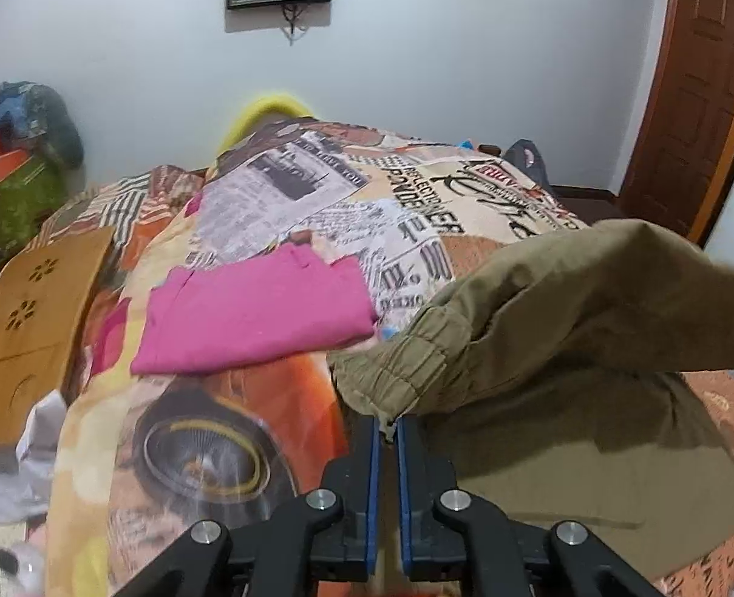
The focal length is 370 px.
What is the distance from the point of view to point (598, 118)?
1.750 metres

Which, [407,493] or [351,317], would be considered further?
[351,317]

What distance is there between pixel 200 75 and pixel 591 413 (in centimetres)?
164.6

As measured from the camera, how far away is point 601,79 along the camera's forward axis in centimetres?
156.9

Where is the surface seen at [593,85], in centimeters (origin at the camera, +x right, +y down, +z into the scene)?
(125.8, -126.5, 159.6)

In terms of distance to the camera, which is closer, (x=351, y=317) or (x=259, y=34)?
(x=351, y=317)

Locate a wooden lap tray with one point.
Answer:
[18, 331]

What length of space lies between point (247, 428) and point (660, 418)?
32.1 cm

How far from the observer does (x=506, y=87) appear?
155.7 cm

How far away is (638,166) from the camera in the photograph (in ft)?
5.917

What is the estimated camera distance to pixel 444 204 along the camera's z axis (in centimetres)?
55.3

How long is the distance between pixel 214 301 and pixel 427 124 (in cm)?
155.2

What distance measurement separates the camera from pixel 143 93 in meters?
1.169

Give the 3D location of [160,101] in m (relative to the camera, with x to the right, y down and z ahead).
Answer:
(-0.862, -0.834, 1.223)

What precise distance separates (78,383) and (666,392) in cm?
68.5

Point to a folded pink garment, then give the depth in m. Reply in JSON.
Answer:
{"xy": [255, 319], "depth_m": 0.382}

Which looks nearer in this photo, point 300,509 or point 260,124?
point 300,509

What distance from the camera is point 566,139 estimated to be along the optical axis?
71.70 inches

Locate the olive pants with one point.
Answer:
(589,319)

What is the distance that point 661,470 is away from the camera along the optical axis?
6.69 inches

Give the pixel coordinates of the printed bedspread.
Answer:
[400,209]
